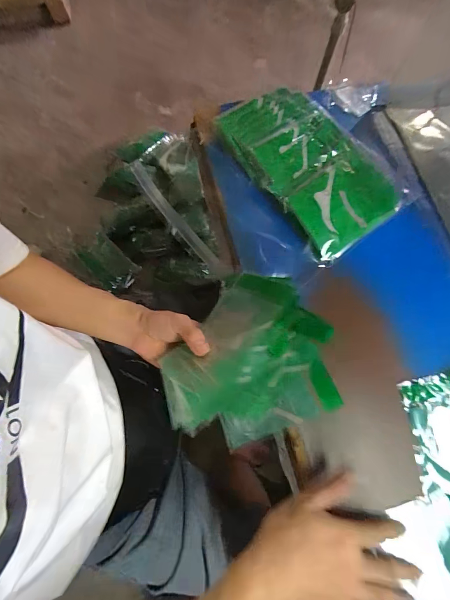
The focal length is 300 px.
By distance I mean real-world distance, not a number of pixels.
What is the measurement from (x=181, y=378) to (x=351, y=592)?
255mm

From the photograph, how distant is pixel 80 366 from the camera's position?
1.176 ft

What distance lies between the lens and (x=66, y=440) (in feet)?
1.091

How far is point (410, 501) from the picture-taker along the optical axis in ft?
1.116

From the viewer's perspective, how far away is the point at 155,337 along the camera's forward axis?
0.391 metres

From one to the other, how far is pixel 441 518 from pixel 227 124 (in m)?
0.565

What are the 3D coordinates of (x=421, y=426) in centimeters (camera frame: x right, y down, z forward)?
(23.7, 15.3, 36.5)

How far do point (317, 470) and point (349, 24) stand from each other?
3.784ft

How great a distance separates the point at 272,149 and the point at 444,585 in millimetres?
546

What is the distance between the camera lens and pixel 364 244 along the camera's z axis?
1.355 ft

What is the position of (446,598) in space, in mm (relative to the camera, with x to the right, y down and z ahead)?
(227, 305, 308)

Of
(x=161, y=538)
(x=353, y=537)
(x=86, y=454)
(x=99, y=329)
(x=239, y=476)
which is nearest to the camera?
(x=353, y=537)

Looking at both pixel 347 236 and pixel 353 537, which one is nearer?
pixel 353 537

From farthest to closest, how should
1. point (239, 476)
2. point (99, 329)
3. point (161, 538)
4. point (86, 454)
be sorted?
point (239, 476) > point (161, 538) > point (99, 329) > point (86, 454)

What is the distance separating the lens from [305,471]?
341 millimetres

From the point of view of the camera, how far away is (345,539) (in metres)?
0.297

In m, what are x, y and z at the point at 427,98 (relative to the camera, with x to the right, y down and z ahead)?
(0.348, -0.347, 0.520)

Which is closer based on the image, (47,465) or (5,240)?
(47,465)

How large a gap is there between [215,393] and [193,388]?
1.01 inches

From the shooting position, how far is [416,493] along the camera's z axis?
344 mm

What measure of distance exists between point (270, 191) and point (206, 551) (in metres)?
0.567

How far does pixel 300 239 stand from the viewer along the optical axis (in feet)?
1.475
